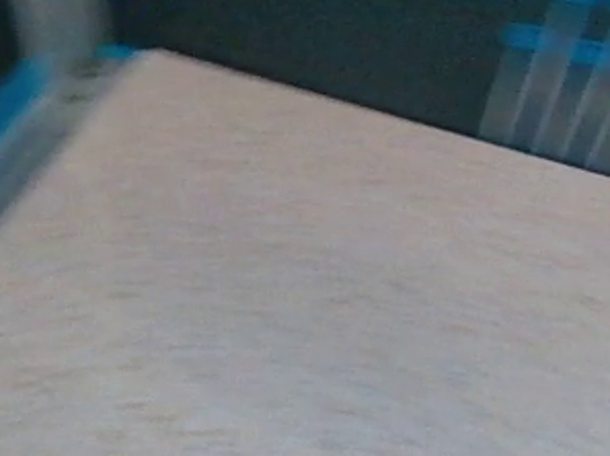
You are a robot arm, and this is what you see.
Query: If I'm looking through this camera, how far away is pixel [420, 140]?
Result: 542 mm
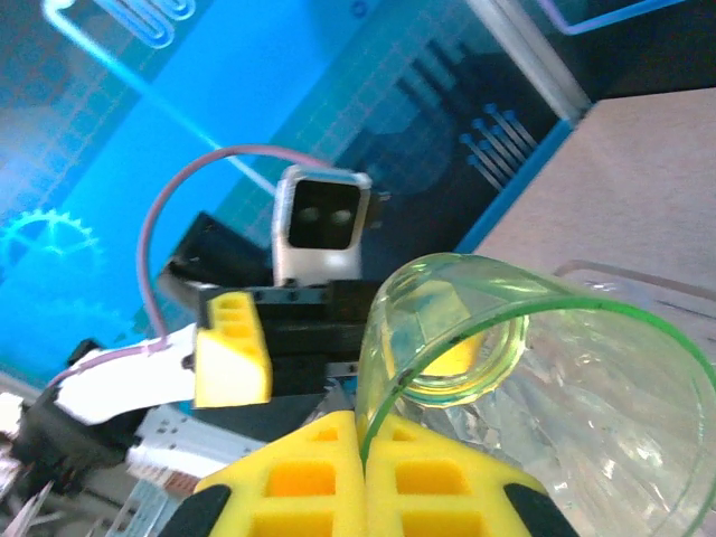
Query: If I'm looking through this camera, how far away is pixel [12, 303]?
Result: 714 mm
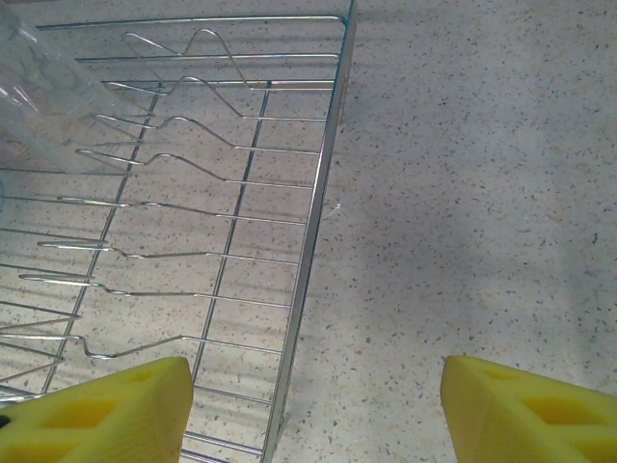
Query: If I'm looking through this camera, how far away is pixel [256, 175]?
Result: 326 mm
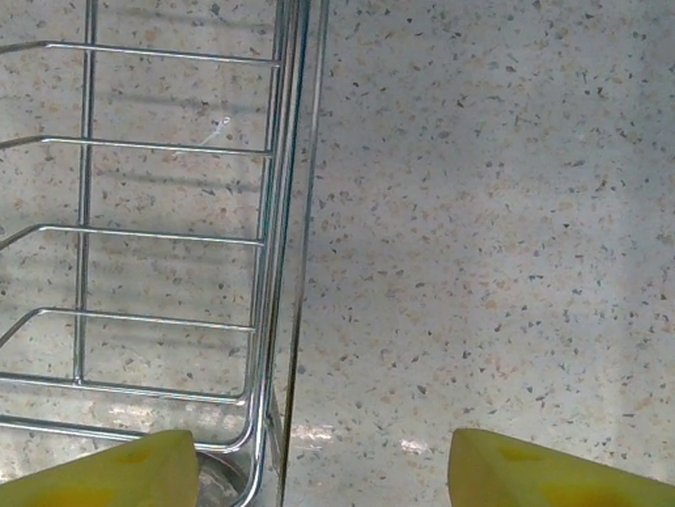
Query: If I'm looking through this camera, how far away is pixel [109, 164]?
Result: 199 mm
